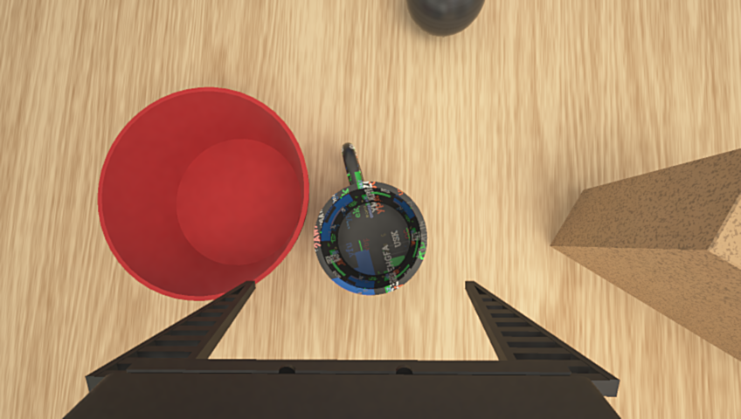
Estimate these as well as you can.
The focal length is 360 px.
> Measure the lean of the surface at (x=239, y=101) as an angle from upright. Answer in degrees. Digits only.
11
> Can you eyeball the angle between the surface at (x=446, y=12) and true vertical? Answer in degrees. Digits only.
28
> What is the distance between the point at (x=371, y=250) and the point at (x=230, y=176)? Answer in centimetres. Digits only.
13.8
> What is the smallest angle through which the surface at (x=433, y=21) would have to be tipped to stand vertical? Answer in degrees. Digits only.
13
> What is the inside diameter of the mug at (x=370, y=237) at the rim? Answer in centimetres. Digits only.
6.7
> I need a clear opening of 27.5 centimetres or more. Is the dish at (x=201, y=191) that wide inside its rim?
No
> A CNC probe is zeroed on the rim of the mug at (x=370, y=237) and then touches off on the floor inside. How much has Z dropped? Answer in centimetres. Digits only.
6.3
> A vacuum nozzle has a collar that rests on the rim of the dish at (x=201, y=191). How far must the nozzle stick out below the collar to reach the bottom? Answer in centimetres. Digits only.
6.1
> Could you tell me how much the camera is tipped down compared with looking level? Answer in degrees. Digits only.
84
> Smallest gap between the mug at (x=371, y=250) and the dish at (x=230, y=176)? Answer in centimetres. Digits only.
0.9
